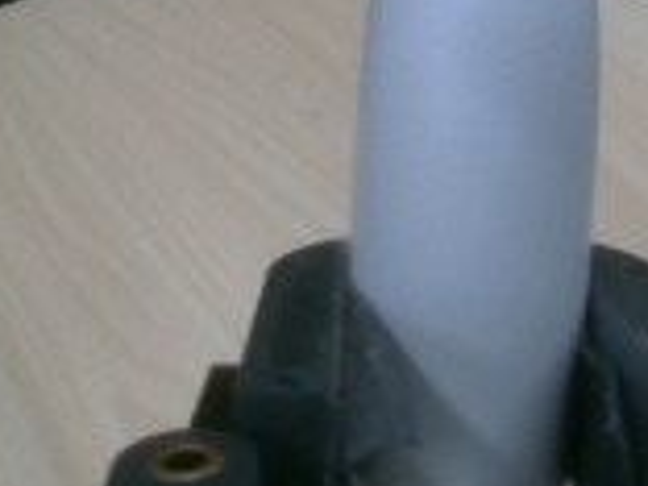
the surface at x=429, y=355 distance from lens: 3.4 inches.
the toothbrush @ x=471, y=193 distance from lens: 3.3 inches.
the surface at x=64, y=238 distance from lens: 16.1 inches.
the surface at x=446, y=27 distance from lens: 3.3 inches.
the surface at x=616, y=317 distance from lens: 3.4 inches.
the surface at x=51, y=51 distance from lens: 19.7 inches.
